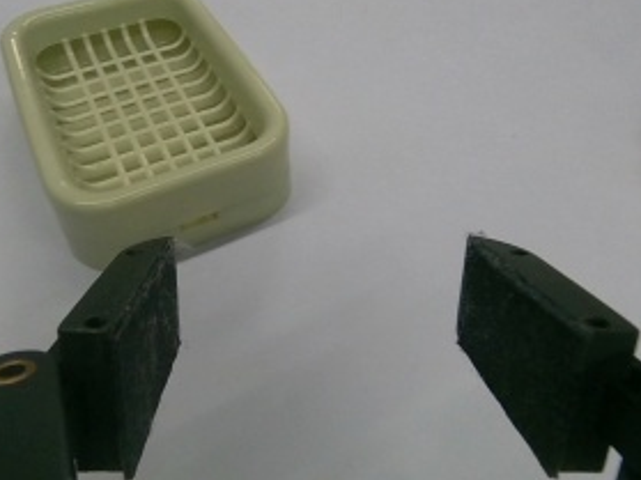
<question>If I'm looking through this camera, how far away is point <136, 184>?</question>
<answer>5.9 inches or so.</answer>
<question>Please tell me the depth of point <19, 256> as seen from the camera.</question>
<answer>Somewhere near 6.5 inches.</answer>
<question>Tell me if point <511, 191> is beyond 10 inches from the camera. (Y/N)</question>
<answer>N.</answer>
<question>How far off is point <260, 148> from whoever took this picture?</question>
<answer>It's about 6.4 inches away.</answer>
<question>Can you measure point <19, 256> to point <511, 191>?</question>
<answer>Just about 7.4 inches.</answer>
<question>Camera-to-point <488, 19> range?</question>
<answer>11.1 inches.</answer>
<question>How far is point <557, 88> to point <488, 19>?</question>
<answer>approx 2.4 inches</answer>
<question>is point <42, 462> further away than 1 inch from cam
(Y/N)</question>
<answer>Y.</answer>
